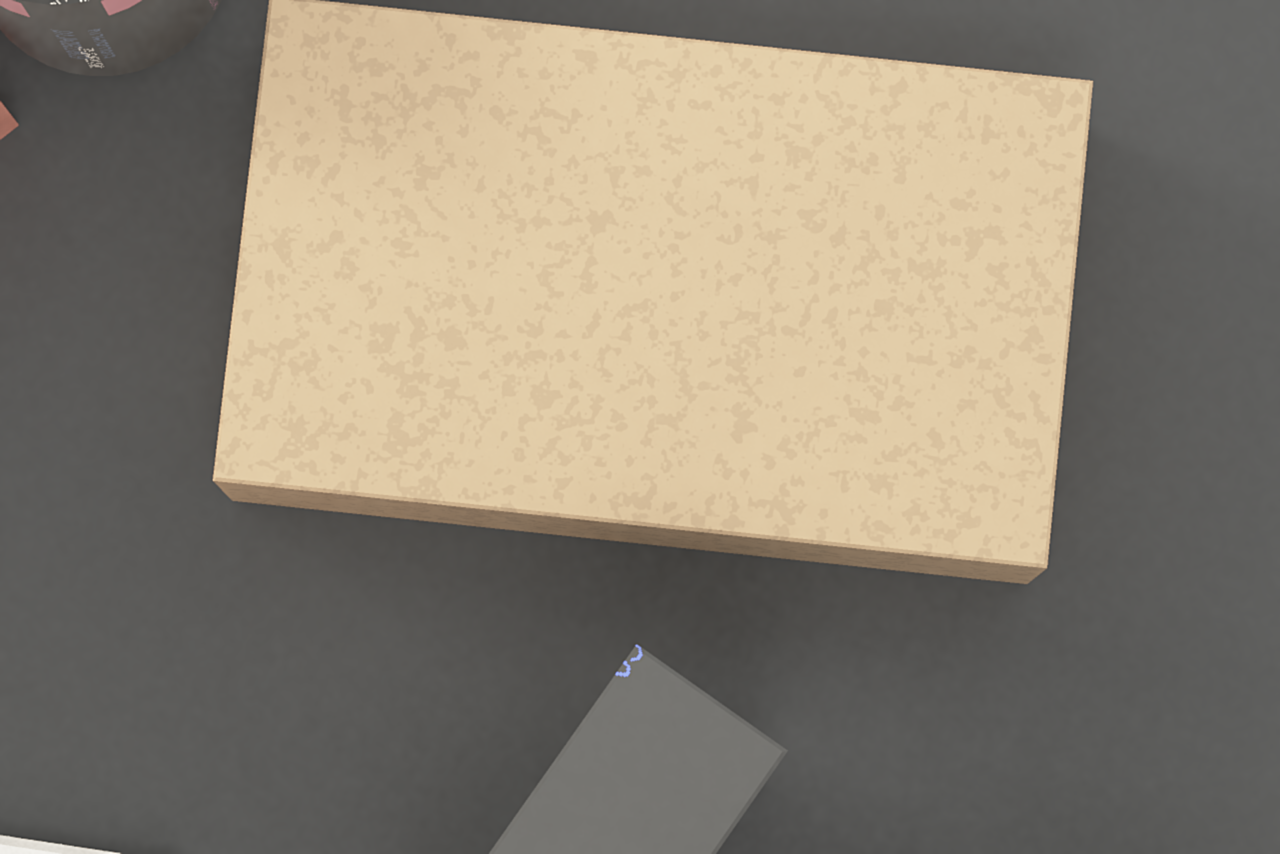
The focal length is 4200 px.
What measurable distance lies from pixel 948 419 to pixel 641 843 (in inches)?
6.66

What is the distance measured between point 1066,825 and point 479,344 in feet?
0.592

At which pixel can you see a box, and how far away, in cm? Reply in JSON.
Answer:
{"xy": [654, 290], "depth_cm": 95.1}

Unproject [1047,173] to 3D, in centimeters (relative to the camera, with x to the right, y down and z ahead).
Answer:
(9.3, -5.8, 95.4)

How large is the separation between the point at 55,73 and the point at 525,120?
125 mm

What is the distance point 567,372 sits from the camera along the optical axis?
949 millimetres

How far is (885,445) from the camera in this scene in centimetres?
94.7

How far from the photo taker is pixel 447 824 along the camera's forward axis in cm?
98.6

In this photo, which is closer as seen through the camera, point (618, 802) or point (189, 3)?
point (618, 802)

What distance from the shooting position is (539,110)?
3.135 feet

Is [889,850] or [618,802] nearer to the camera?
[618,802]

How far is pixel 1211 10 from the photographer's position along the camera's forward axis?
3.308 ft

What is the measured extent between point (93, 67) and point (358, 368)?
0.344ft

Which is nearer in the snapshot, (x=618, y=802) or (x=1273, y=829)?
(x=618, y=802)

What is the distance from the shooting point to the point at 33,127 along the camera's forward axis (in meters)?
1.004

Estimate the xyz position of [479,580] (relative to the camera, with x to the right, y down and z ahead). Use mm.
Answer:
(-38, 36, 992)

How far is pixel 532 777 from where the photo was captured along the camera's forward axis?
3.238 feet

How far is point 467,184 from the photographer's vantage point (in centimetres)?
95.4
